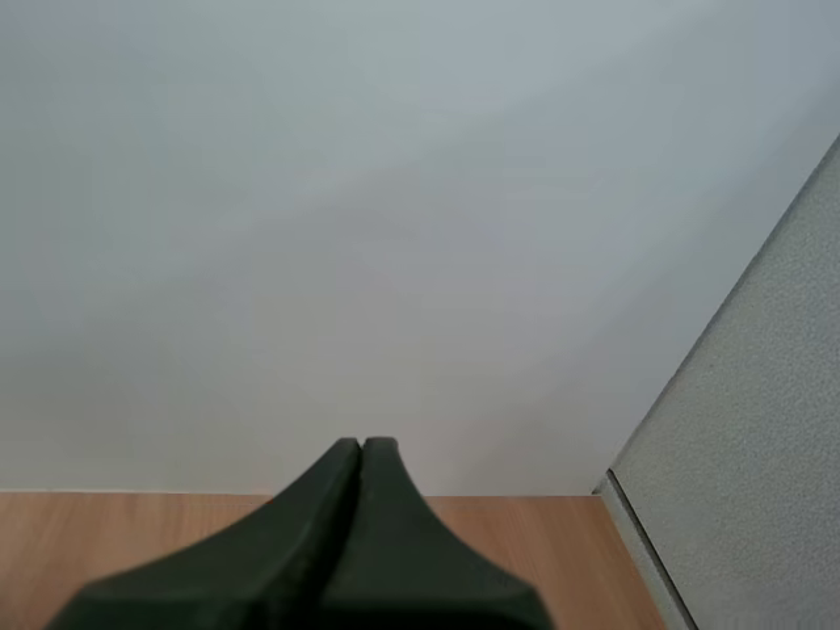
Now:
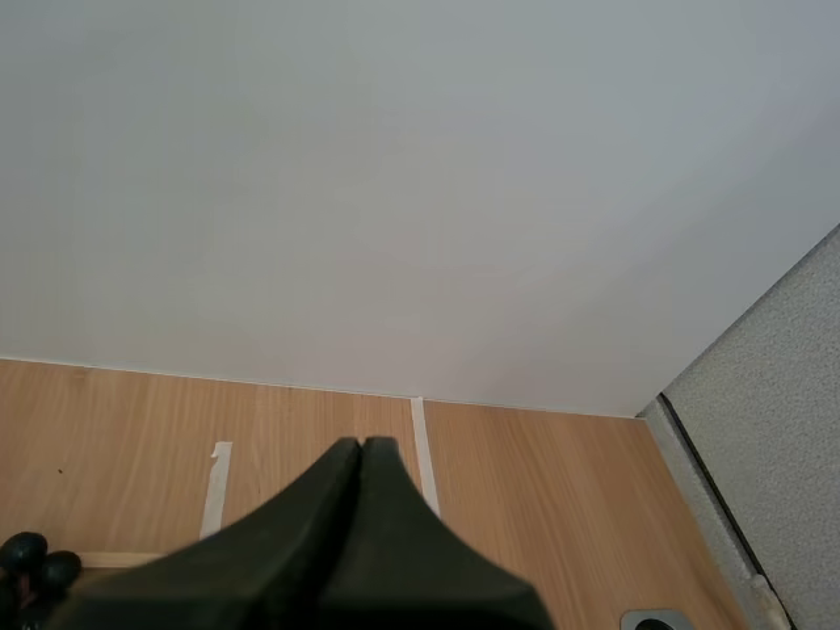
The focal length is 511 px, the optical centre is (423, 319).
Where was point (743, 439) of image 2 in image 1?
[668, 509]
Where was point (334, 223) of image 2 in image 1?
[312, 378]
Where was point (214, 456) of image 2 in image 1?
hidden
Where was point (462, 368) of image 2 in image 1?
[431, 468]
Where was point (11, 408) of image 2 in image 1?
[80, 536]
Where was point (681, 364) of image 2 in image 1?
[616, 447]
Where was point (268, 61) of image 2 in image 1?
[257, 290]
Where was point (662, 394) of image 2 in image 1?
[610, 469]
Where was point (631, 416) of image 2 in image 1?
[588, 493]
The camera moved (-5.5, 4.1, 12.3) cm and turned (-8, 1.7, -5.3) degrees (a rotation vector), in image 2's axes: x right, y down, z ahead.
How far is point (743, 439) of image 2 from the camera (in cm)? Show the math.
Match in image 1: (668, 509)
Lens distortion: small
Corrected for the turn = (668, 509) rotated by (8, -1.7, 5.3) degrees = (625, 449)
Disparity in x = 625 - 743 = -118 px
Pixels from centre = 625 - 423 = 202 px
Depth = (focal length · move right - pixels from centre · move ahead) / disparity = (511 · (-5.5) - 202 · 12.3) / (-118) = (-2810.5 - 2484.6) / (-118) = -5295.1 / (-118) = 44.9 cm
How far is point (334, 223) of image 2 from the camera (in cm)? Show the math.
Match in image 1: (312, 378)
Lens distortion: small
Corrected for the turn = (312, 378) rotated by (8, -1.7, 5.3) degrees = (295, 295)
Disparity in y = 295 - 223 = 72 px
Pixels from centre = 295 - 319 = -24 px
Depth = (focal length · move down - pixels from centre · move ahead) / disparity = (511 · 4.1 - (-24) · 12.3) / 72 = (2095.1 - (-295.2)) / 72 = 2390.3 / 72 = 33.2 cm
